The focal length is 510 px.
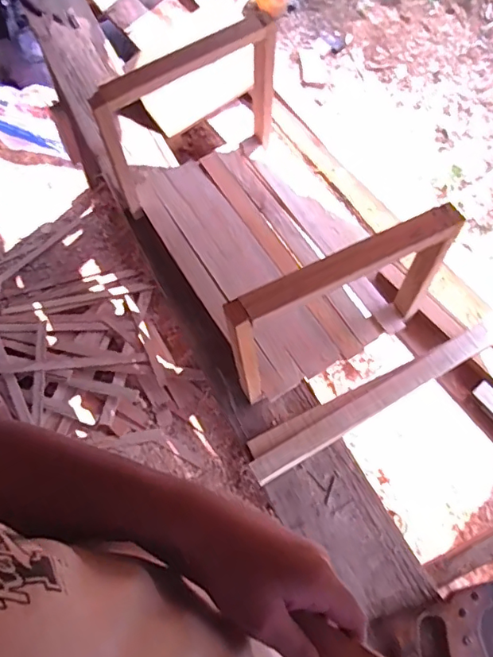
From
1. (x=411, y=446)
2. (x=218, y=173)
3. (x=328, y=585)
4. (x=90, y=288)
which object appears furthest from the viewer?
(x=90, y=288)

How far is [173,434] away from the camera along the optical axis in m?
1.50

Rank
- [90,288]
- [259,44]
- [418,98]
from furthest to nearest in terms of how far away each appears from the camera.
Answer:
[418,98] > [90,288] > [259,44]

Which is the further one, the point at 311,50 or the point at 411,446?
the point at 311,50

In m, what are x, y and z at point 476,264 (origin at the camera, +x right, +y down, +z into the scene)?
(1.068, -0.299, 2.360)

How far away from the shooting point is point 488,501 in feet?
4.05

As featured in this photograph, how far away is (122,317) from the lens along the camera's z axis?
1.62 meters

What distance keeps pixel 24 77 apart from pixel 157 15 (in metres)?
0.99

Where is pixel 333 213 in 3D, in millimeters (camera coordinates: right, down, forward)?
(177, -234, 1028)

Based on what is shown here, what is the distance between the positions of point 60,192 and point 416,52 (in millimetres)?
1878

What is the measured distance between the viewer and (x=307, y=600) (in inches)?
14.40

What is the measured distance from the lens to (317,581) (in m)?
0.37

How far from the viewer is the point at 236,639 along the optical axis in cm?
36.9

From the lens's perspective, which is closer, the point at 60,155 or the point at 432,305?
the point at 432,305

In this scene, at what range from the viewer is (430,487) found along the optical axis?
124.8cm

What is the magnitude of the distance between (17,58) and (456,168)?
76.54 inches

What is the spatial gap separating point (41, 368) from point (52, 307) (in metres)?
0.22

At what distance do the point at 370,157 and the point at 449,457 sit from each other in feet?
5.44

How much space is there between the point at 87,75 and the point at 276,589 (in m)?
1.18

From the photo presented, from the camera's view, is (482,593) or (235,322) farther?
(482,593)

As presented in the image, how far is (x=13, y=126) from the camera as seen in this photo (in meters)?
1.89

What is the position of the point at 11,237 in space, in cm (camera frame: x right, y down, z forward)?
(-82.6, -32.1, 177.2)

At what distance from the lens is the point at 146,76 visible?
2.547 feet
